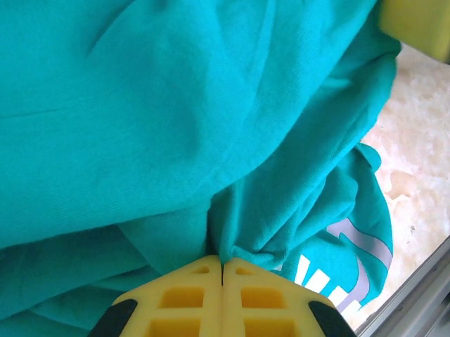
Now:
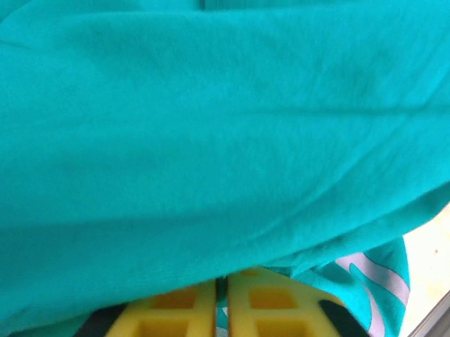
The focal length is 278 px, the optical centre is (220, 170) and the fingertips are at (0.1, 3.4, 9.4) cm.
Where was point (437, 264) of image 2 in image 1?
[413, 239]
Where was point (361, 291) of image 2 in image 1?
[350, 252]
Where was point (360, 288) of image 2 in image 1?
[349, 251]
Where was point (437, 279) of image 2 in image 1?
[413, 252]
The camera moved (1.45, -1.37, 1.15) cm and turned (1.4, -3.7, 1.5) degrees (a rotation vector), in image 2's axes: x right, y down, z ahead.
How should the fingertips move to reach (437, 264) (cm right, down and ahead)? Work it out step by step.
In image 1: (413, 239)
Lens distortion: small
With the camera's turn undone = (413, 239) rotated by (-1.4, 3.7, -1.5) degrees = (444, 244)
Disparity in y = 244 − 264 = -20 px
Pixels from centre = 244 − 170 = 74 px
Depth = (focal length × move down − pixels from centre × move ahead) / disparity = (278 × (-1.37) − 74 × 1.15) / (-20) = (-380.86 − 85.1) / (-20) = -465.96 / (-20) = 23.3 cm
Right of the camera ≈ 18.5 cm
Down from the camera ≈ 8.0 cm
From the fingertips = (right, down, depth) − fingertips = (18.5, 8.0, 23.3) − (0.1, 3.4, 9.4) = (18.4, 4.6, 13.9) cm
Between the fingers? no
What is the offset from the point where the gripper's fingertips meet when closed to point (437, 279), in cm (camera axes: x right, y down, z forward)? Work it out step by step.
In image 1: (413, 252)
Lens distortion: small
With the camera's turn undone = (413, 252) rotated by (-1.4, 3.7, -1.5) degrees = (445, 258)
Disparity in y = 258 − 279 = -21 px
Pixels from centre = 258 − 170 = 88 px
Depth = (focal length × move down − pixels from centre × move ahead) / disparity = (278 × (-1.37) − 88 × 1.15) / (-21) = (-380.86 − 101.2) / (-21) = -482.06 / (-21) = 23.0 cm
Right of the camera ≈ 18.3 cm
Down from the camera ≈ 9.2 cm
From the fingertips = (right, down, depth) − fingertips = (18.3, 9.2, 23.0) − (0.1, 3.4, 9.4) = (18.2, 5.8, 13.6) cm
Between the fingers? no
